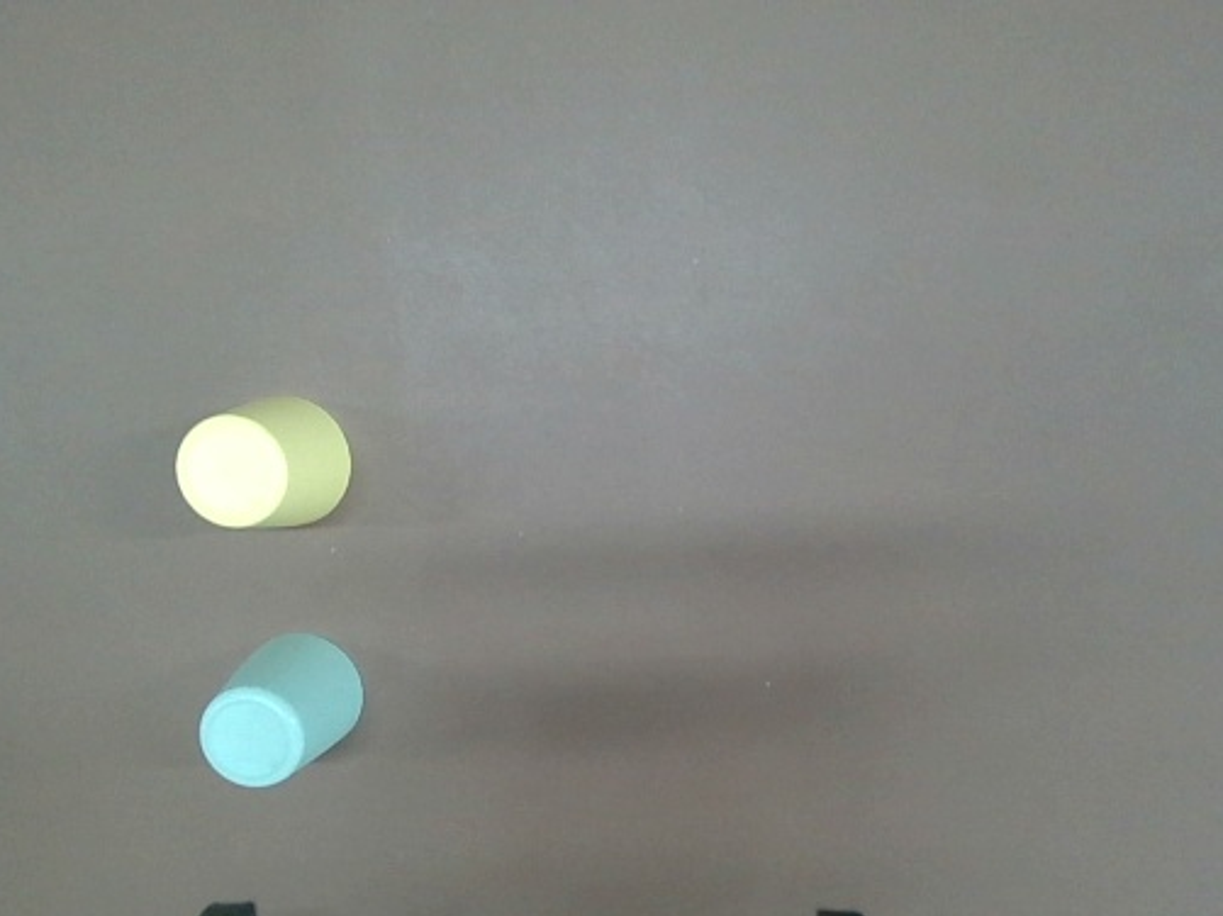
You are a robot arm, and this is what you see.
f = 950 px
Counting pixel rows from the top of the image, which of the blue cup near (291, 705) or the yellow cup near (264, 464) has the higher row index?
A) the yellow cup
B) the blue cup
B) the blue cup

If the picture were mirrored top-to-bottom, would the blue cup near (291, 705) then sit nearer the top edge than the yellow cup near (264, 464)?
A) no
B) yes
B) yes

